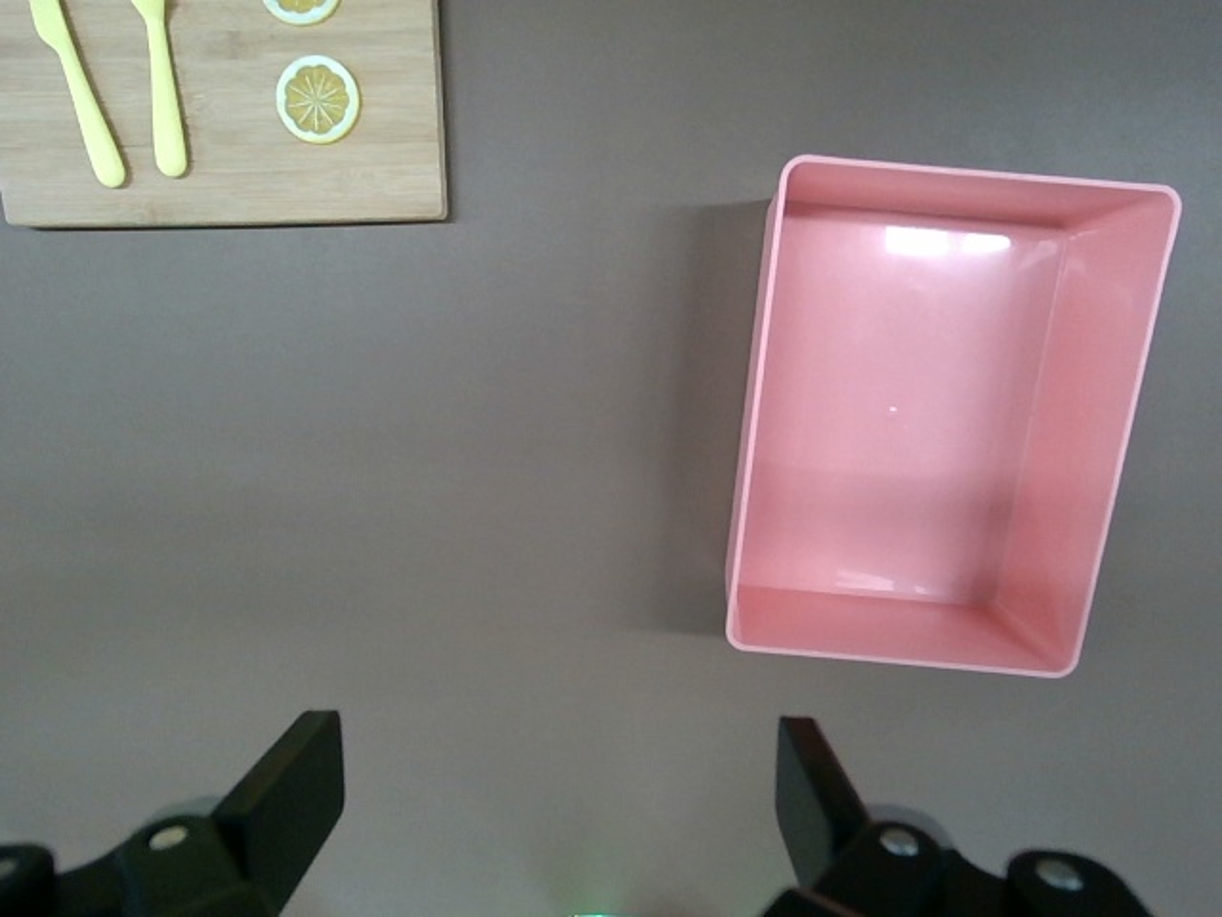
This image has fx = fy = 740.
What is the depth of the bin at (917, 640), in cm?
47.6
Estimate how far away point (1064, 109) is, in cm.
52.0
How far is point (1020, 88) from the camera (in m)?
0.519
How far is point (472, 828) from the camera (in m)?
0.655
